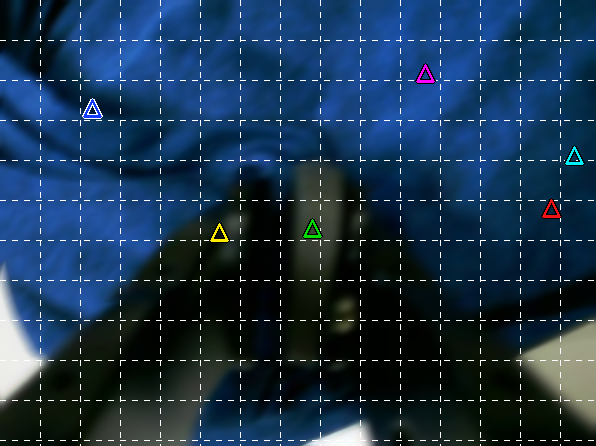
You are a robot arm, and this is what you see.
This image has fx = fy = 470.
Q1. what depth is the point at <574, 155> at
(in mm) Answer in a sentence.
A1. It's about 94 millimeters away.

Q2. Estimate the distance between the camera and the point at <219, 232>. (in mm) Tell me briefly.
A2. Depth: 95 millimeters.

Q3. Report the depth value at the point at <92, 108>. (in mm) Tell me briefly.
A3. 136 millimeters.

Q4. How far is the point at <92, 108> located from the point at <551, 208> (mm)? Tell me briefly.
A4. Straight line: 123 millimeters.

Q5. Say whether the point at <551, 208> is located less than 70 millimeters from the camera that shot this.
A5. No

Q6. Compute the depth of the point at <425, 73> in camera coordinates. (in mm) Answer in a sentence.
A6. Its depth is about 110 millimeters.

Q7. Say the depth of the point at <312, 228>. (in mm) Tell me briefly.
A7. Depth: 93 millimeters.

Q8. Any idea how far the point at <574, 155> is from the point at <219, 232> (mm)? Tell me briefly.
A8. approx 74 millimeters

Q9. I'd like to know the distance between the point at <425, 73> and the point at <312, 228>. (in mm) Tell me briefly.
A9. 48 millimeters or so.

